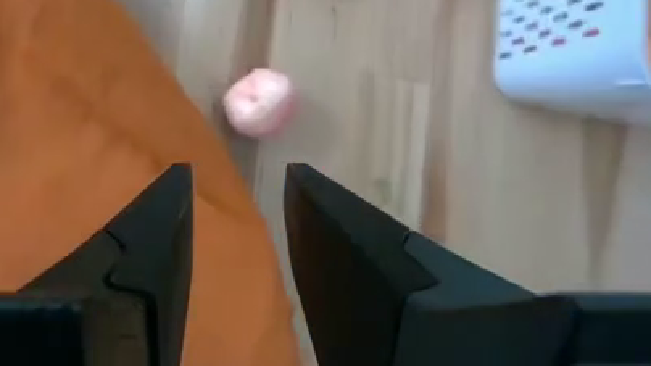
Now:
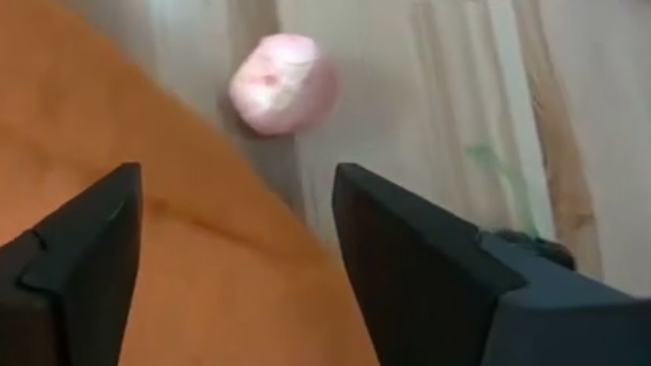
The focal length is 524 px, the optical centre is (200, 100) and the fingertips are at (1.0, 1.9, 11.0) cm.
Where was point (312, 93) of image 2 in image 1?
[279, 114]
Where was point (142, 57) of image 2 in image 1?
[167, 60]
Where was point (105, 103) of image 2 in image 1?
[142, 89]
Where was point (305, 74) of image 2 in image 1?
[277, 101]
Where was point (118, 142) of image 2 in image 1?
[144, 117]
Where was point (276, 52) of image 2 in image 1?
[262, 80]
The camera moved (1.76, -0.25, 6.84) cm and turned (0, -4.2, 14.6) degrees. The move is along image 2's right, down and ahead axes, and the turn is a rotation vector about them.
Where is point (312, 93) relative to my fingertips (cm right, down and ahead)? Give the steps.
Match in image 1: (279, 114)
Lens distortion: small
Without the rotation = (279, 114) rotated by (0, 4.2, -14.6) degrees = (319, 89)
Disparity in x = 319 − 312 = 7 px, too small to triangulate
Depth by eye ≈ 15.7 cm
Right of the camera = (x − centre x) × depth / focal length = (312 − 200) × 15.7 / 524 = 3.4 cm
Down from the camera = (y − centre y) × depth / focal length = (93 − 100) × 15.7 / 524 = -0.2 cm
From the fingertips = (right, down, depth) − fingertips = (3.4, -0.2, 15.7) − (1.0, 1.9, 11.0) = (2.4, -2.1, 4.7) cm
Between the fingers? no
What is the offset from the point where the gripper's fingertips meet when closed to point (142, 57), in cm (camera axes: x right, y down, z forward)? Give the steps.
Match in image 1: (167, 60)
Lens distortion: small
Without the rotation = (167, 60) rotated by (0, 4.2, -14.6) degrees = (196, 65)
Disparity in x = 196 − 142 = 54 px
Pixels from centre = 196 − 200 = -4 px
Depth = (focal length × move right − pixels from centre × move ahead) / disparity = (524 × 1.76 − (-4) × 6.84) / 54 = (922.24 − (-27.36)) / 54 = 949.6 / 54 = 17.6 cm
Right of the camera = (x − centre x) × depth / focal length = (142 − 200) × 17.6 / 524 = -1.9 cm
Down from the camera = (y − centre y) × depth / focal length = (57 − 100) × 17.6 / 524 = -1.4 cm
From the fingertips = (right, down, depth) − fingertips = (-1.9, -1.4, 17.6) − (1.0, 1.9, 11.0) = (-2.9, -3.3, 6.6) cm
Between the fingers? no
